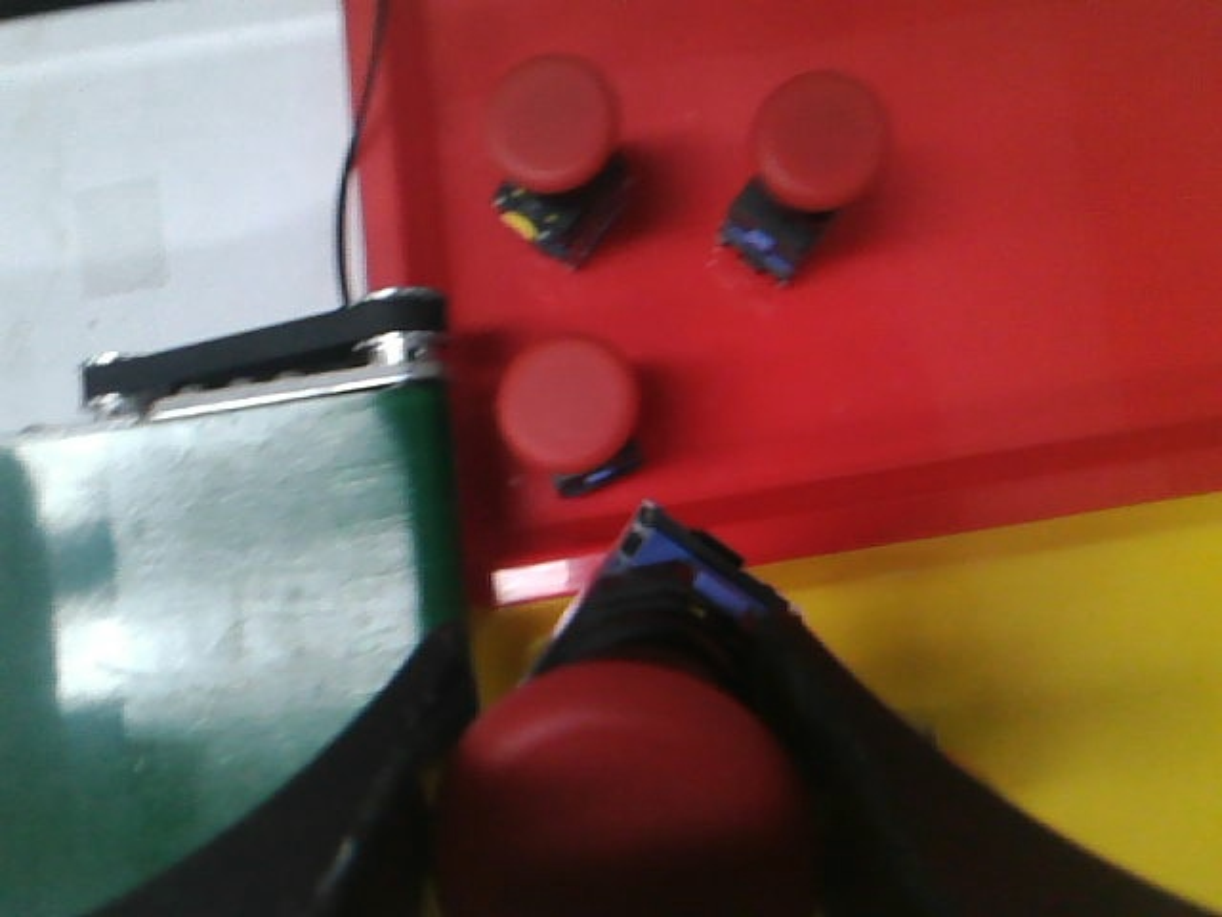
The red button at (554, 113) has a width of 36 millimetres.
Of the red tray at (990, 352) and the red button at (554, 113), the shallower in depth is the red button.
